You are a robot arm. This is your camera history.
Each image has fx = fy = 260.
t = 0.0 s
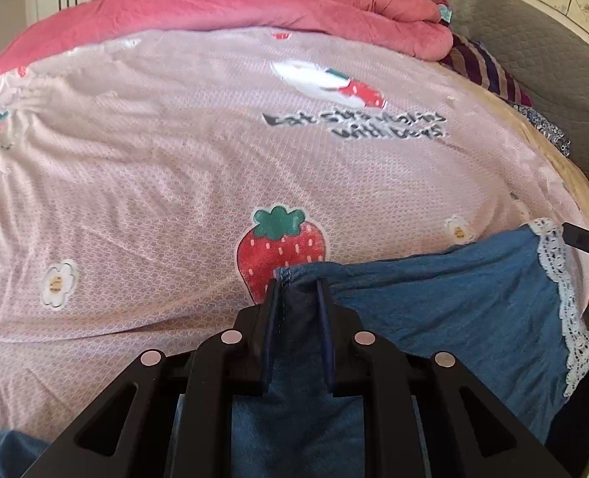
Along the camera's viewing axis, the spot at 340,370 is seven centimetres out.
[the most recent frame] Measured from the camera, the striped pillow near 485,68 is sixty-six centimetres away.
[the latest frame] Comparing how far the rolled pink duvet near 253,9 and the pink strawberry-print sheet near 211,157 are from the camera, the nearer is the pink strawberry-print sheet.
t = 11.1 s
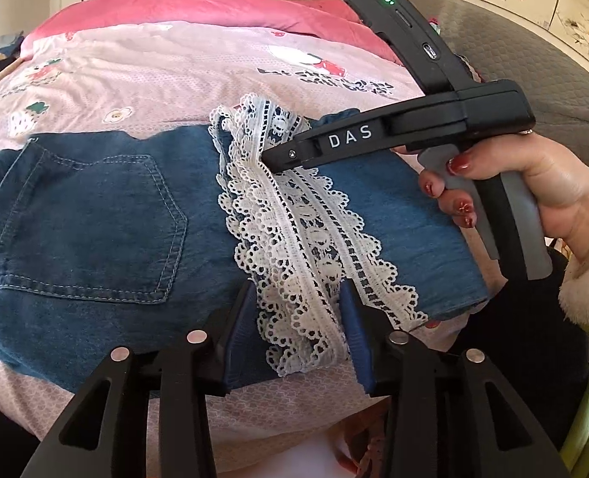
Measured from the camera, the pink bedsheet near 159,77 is twenty-six centimetres away.
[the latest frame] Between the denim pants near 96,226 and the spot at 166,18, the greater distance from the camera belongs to the spot at 166,18.
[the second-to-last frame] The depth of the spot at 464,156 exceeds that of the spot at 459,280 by thirteen centimetres.
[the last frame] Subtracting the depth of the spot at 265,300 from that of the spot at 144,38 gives twenty-five centimetres.
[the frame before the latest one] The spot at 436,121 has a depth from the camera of thirty centimetres.
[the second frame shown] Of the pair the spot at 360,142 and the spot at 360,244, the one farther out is the spot at 360,244.
